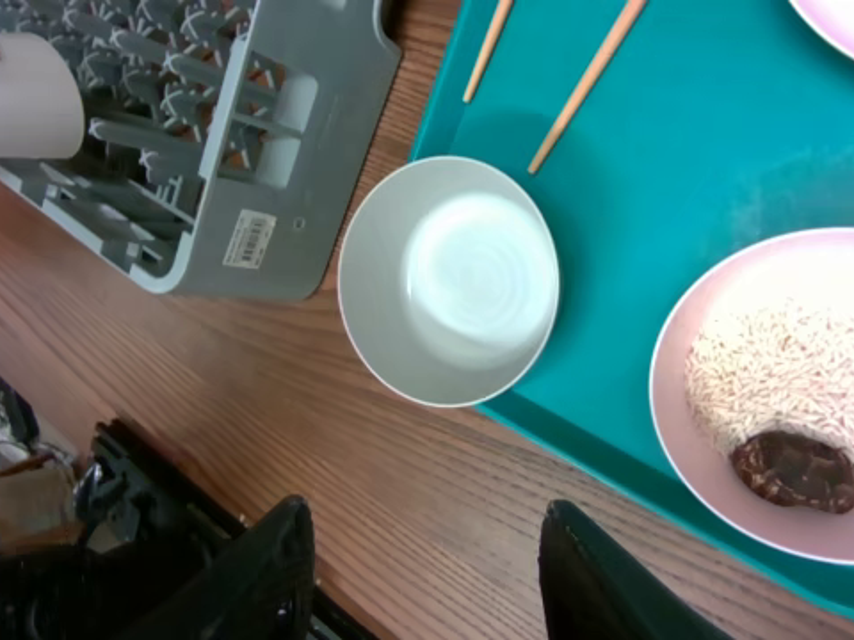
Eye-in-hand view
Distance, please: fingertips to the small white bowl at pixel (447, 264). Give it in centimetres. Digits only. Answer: 23.7
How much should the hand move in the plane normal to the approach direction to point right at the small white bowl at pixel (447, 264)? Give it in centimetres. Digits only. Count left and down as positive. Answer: -1.2, 3.6
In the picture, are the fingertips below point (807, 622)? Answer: no
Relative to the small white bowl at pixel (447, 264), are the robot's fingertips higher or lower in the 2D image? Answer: lower
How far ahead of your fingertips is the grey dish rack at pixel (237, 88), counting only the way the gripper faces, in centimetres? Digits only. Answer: 20.4
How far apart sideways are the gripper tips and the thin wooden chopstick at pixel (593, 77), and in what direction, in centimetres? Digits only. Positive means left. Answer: -8.0
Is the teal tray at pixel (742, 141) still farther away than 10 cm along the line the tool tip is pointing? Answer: yes
